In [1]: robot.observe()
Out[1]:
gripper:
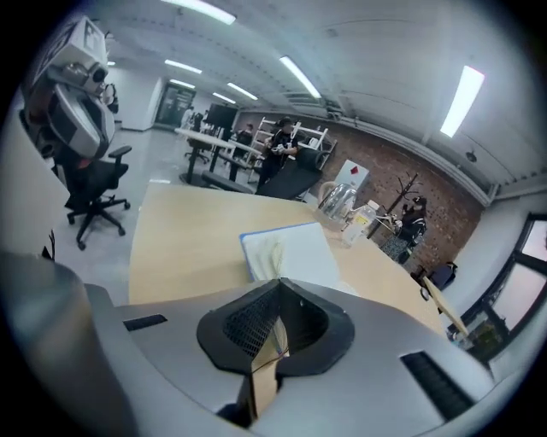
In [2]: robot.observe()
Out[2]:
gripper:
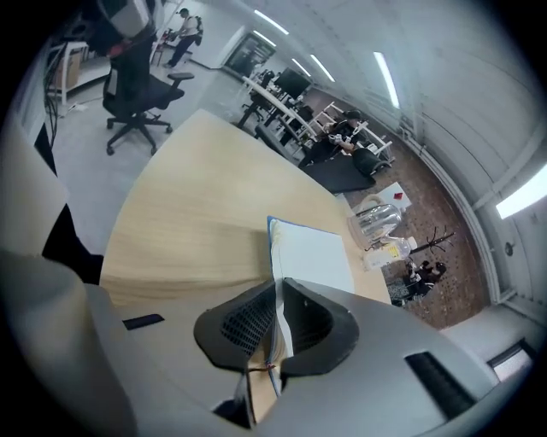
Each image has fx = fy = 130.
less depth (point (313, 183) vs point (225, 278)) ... Point (225, 278).
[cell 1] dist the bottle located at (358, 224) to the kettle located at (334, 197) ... 0.6 ft.
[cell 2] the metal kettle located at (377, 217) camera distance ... 1.4 ft.
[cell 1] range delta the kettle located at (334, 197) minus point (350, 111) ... -6.2 ft.
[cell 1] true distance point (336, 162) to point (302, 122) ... 6.7 ft.
